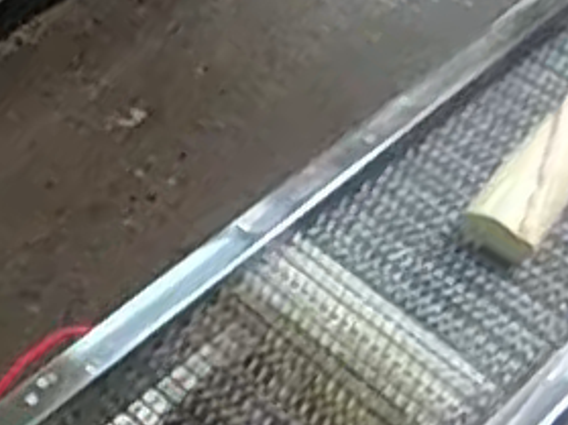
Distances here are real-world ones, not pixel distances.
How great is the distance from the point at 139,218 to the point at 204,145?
0.480 ft

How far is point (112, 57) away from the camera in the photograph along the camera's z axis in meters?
1.852

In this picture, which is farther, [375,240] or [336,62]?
[336,62]

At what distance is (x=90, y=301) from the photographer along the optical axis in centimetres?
171.0

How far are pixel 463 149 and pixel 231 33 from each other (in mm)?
1135

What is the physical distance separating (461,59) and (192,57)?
1061 millimetres

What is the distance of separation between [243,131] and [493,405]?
1216 millimetres

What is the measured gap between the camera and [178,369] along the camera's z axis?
27.05 inches

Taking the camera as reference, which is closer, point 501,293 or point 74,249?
point 501,293

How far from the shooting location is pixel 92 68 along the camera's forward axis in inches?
72.60

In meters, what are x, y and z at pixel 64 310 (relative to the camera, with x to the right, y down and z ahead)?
(-0.299, 0.132, 1.697)

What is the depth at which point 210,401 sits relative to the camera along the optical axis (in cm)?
67.4

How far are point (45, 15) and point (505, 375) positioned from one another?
1.329m

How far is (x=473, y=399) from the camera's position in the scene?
0.661m

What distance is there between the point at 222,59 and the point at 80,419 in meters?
1.255

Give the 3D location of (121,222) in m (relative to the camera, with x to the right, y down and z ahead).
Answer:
(-0.232, 0.014, 1.776)

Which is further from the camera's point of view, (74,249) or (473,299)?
(74,249)

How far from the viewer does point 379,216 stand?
0.753 meters

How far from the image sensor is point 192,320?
705 mm

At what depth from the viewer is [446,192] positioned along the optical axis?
76.2 centimetres

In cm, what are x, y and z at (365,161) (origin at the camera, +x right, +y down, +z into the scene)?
(5.1, -3.2, 77.4)
